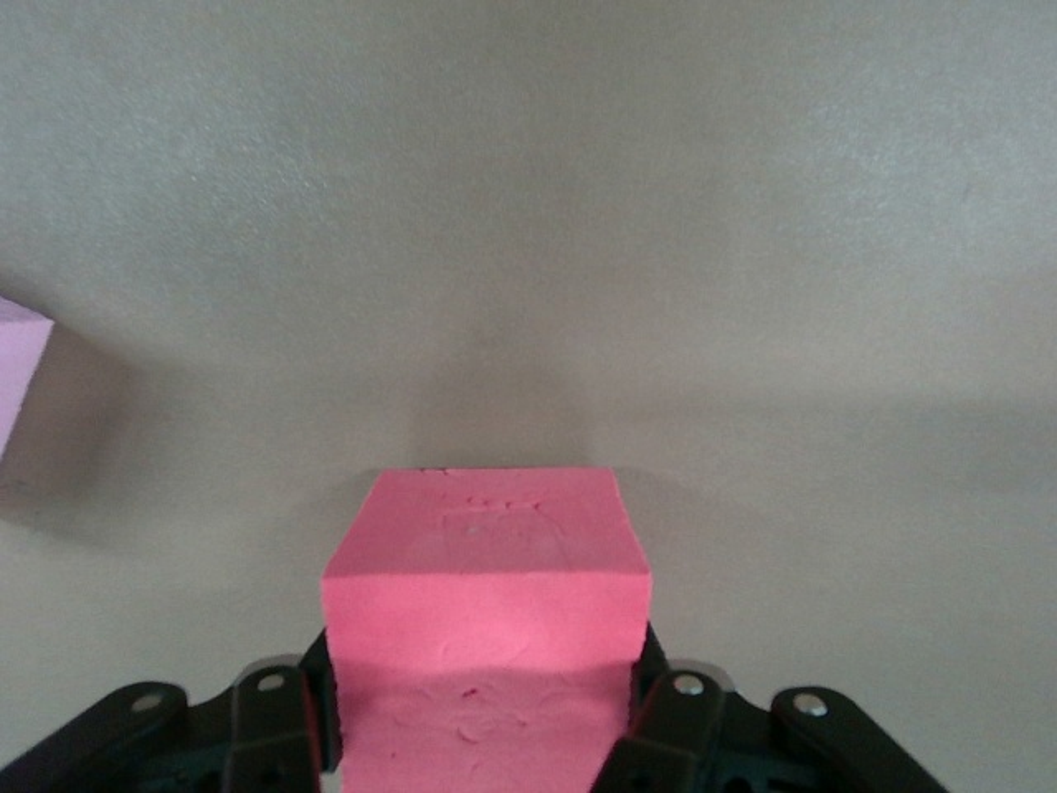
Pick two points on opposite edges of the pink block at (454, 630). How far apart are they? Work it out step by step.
True size ≈ 5.7 cm
Opposite edges: (327, 630), (644, 630)
Size in pixels = 644 - 327 = 317 px
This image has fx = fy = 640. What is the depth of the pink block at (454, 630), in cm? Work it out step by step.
Distance from the camera = focal length × true size / size in pixels = 640 × 5.7 / 317 = 11.5 cm
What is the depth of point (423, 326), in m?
0.172
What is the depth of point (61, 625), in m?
0.187
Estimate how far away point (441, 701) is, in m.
0.117
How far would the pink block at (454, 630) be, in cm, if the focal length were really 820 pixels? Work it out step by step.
Distance from the camera = focal length × true size / size in pixels = 820 × 5.7 / 317 = 14.7 cm
